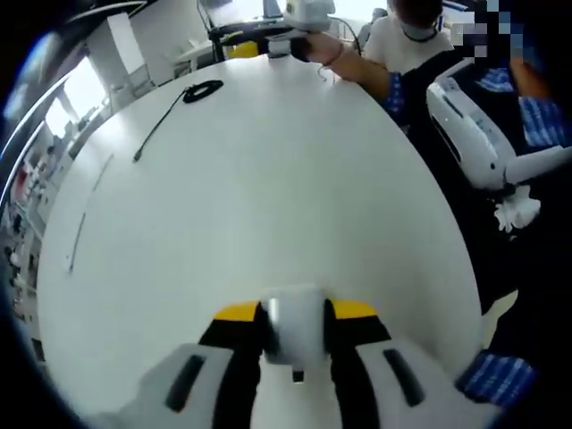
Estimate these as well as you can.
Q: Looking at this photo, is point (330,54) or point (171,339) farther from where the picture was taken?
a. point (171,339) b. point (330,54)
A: b.
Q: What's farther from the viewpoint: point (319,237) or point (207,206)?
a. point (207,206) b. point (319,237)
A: a.
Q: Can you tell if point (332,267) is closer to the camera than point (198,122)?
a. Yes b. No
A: a.
